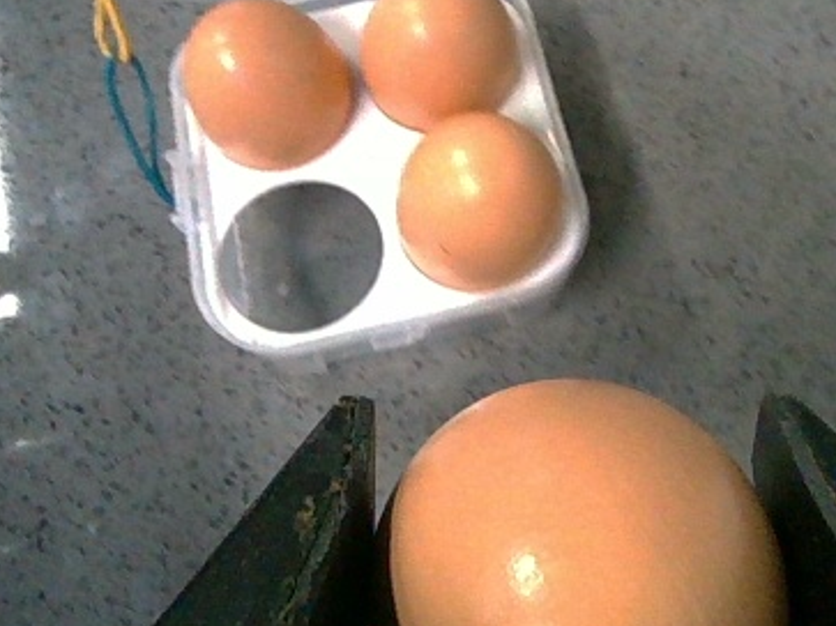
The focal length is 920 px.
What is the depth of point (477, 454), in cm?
8.7
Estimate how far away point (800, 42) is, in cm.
28.2
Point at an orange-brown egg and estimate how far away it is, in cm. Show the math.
Location: (268, 81)
Endpoints: (201, 19), (328, 146)
Apparent size = √((328 − 201)² + (146 − 19)²) = 180 px
Real size ≈ 4.4 cm
Depth = focal length × real size ÷ apparent size = 920 × 4.4 ÷ 180 = 22.5 cm
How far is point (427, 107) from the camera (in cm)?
23.1
